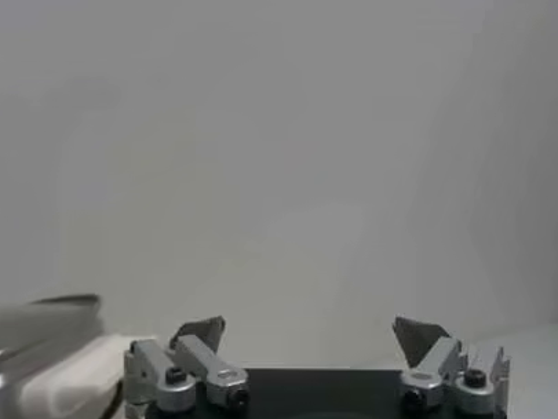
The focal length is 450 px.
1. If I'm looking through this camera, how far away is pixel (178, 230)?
Somewhere near 59.3 centimeters.
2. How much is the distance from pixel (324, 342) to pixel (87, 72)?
Around 46.9 centimeters, point to point.
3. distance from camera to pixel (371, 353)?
Approximately 63.1 centimeters.
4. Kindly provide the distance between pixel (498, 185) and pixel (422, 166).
Roughly 11.1 centimeters in a straight line.
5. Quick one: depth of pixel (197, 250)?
60.0 centimeters from the camera.
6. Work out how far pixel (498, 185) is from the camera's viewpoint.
I'd estimate 62.6 centimeters.
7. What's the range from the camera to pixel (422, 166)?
62.5 centimeters, roughly.
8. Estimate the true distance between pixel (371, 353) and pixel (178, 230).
The distance is about 31.8 centimeters.
